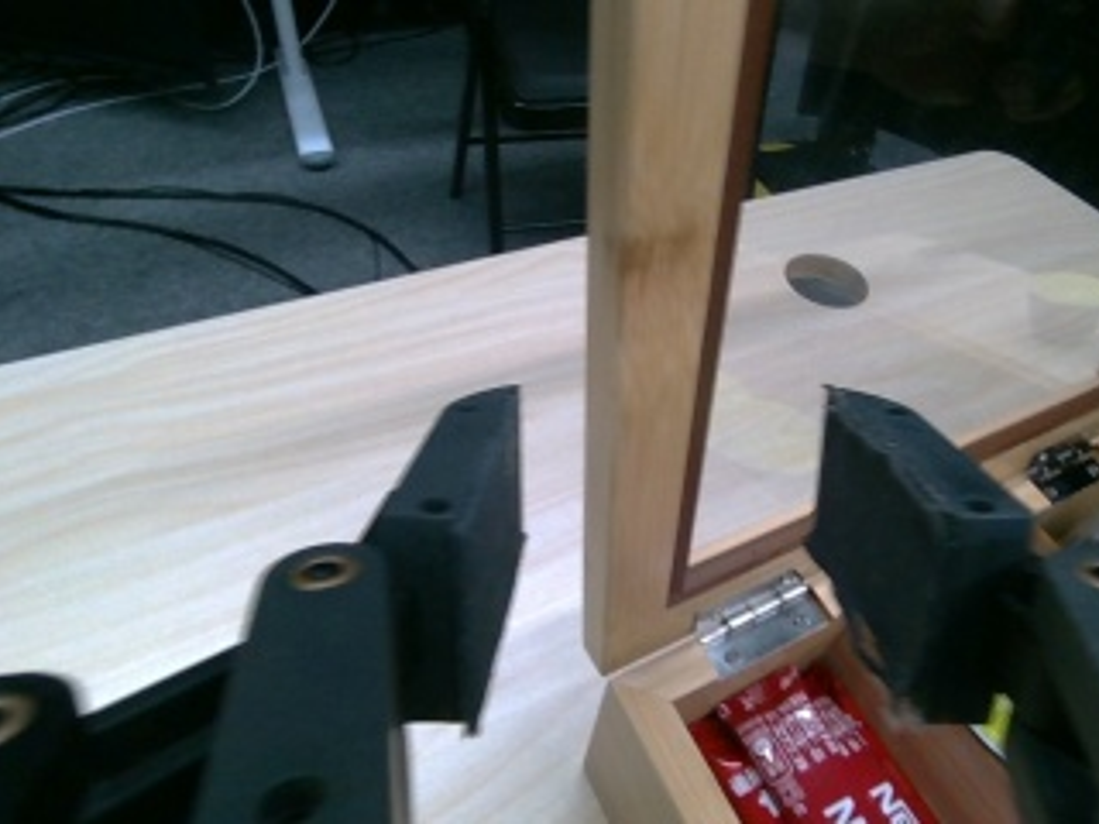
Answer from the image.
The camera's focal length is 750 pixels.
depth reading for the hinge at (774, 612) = 0.208 m
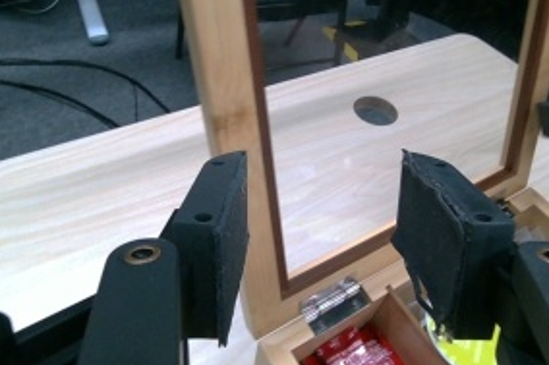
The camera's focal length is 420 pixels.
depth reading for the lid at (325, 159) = 0.202 m
